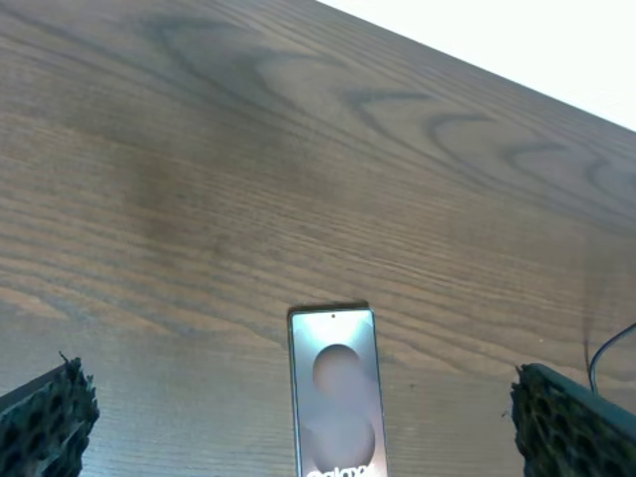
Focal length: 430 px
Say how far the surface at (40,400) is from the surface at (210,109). 33.2 centimetres
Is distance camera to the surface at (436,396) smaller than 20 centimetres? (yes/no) No
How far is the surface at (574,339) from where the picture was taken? 48.2 centimetres
